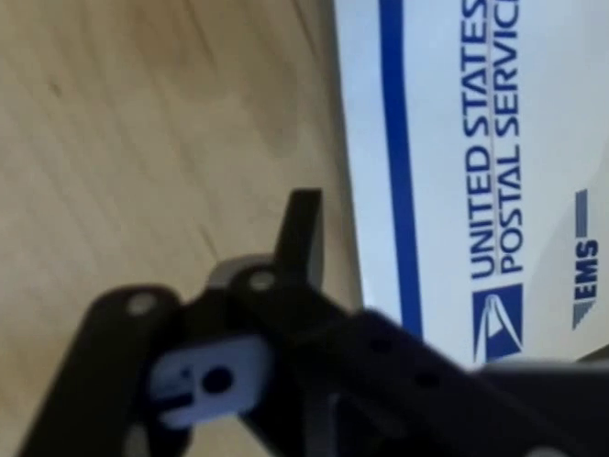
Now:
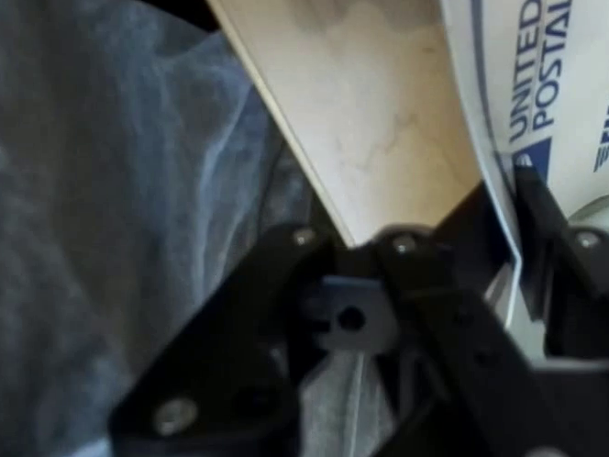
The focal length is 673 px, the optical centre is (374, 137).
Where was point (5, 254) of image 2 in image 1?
out of view
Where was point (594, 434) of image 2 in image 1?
on the gripper
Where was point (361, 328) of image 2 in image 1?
on the gripper
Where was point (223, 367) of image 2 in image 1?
on the gripper
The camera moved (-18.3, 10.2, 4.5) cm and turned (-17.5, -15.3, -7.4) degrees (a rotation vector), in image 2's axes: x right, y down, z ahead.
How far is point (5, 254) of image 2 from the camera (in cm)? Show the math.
Same point in image 1: out of view, so can't triangulate
Depth by eye ~ 10.0 cm
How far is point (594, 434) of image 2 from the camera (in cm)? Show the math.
Same point in image 1: it moves with the camera, so can't triangulate
Depth by eye ~ 7.9 cm
